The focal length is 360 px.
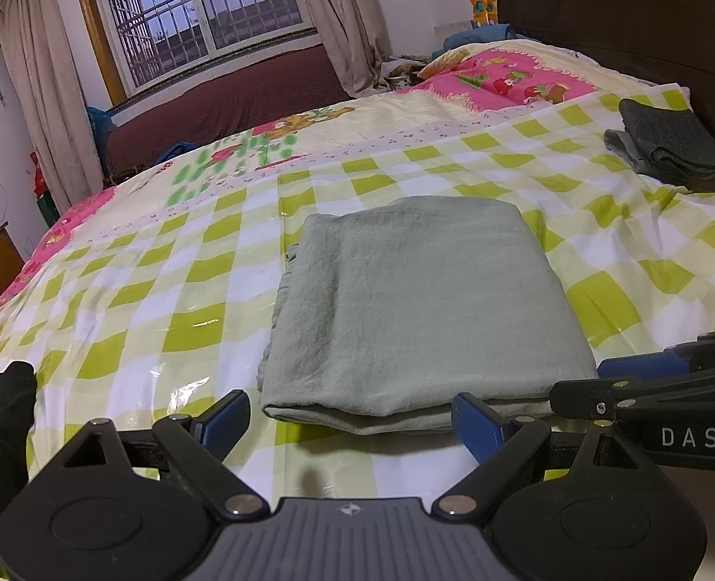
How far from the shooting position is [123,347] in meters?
0.292

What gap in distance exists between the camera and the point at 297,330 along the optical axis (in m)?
0.212

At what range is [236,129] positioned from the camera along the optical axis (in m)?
1.952

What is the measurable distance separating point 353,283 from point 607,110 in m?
0.672

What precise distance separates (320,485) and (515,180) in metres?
0.403

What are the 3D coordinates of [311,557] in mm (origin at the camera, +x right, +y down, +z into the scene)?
(-7, 41, 45)

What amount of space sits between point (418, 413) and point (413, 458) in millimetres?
27

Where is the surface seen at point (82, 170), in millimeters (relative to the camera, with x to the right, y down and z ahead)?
(-1769, -815, 1774)

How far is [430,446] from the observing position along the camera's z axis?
178mm

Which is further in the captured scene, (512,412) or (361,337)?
(361,337)

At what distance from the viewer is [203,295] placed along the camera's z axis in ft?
1.109

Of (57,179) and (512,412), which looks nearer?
(512,412)

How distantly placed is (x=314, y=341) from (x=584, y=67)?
37.03 inches

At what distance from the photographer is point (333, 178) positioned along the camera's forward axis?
0.528m

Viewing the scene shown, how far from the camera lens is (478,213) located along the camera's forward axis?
302mm

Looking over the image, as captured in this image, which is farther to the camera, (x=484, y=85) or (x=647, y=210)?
(x=484, y=85)

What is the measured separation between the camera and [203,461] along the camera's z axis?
0.069 metres

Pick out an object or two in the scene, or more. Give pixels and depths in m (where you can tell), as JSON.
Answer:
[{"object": "green-and-white checked bed cover", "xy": [190, 324], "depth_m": 0.300}, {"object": "pink pillow", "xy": [513, 77], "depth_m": 0.716}, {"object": "grey-green pants", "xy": [415, 309], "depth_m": 0.230}, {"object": "folded dark grey garment", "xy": [673, 144]}]
